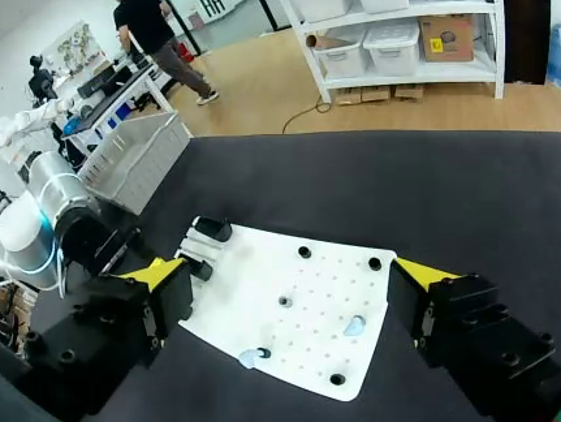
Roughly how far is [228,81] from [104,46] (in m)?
2.831

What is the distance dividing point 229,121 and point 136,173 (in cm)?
177.7

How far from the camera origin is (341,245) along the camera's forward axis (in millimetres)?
294

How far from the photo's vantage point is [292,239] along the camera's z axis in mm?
327

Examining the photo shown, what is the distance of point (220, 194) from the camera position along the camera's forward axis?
43.9 centimetres

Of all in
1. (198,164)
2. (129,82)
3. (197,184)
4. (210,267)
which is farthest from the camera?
(129,82)

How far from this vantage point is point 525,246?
0.195m

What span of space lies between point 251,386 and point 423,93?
1.722 m

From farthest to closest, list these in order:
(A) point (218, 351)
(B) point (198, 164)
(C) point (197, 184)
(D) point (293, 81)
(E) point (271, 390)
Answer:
(D) point (293, 81), (B) point (198, 164), (C) point (197, 184), (A) point (218, 351), (E) point (271, 390)

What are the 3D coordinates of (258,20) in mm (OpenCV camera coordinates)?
(-343, -2557, 3078)

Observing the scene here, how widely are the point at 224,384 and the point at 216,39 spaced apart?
4439 mm

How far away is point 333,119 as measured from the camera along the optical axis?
161.9 centimetres

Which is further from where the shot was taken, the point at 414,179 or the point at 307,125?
the point at 307,125

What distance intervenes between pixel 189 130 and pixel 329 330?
2.415 metres

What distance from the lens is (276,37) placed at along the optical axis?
9.662 feet

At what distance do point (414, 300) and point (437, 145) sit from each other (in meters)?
0.300

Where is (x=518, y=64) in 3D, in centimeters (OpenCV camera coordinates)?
(142.8, -80.7, 99.7)

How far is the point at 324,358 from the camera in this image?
0.234 metres

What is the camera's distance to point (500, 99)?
1109 millimetres

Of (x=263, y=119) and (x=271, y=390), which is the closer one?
(x=271, y=390)

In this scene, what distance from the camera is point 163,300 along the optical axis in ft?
0.296

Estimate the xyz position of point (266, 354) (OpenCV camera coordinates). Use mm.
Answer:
(-16, 146, 251)

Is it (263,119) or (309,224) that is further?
(263,119)
